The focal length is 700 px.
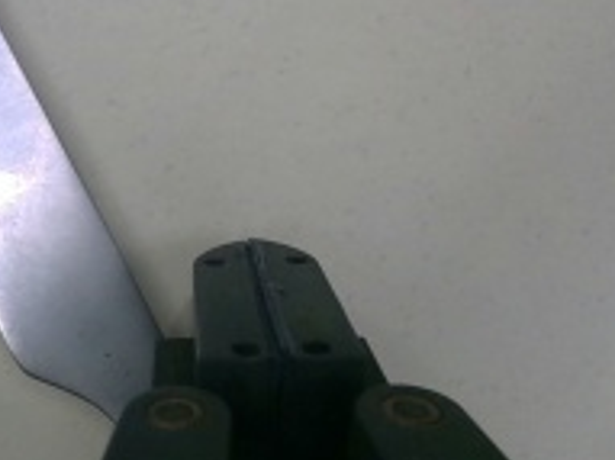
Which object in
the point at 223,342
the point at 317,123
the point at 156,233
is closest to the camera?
the point at 223,342

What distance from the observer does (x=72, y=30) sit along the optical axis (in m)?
0.109

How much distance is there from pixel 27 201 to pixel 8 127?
11mm

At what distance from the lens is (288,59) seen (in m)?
0.120

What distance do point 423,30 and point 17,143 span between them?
7.4cm

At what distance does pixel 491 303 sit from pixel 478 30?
4.9cm

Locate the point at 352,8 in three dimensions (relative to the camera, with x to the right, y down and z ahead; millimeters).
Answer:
(7, -38, 124)

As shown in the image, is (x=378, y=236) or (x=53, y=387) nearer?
(x=53, y=387)

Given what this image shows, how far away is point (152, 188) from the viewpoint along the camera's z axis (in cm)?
11.2

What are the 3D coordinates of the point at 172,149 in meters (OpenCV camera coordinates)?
(-0.022, -0.013, 0.113)

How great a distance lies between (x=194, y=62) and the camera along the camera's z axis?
4.53 inches

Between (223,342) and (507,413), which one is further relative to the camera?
(507,413)

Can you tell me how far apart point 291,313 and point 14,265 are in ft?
0.127

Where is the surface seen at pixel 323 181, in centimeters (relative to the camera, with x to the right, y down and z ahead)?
(0.2, -0.8, 12.1)

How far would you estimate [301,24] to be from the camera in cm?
12.1

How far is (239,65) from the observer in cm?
11.7

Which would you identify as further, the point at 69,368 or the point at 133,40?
the point at 133,40

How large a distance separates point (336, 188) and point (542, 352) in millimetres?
48

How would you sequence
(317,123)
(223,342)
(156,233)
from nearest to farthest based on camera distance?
(223,342)
(156,233)
(317,123)

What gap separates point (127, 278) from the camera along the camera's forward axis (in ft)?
0.310

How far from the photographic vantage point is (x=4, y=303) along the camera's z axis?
8.9cm

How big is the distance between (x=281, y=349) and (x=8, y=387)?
42mm

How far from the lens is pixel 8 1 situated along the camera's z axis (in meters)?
0.106
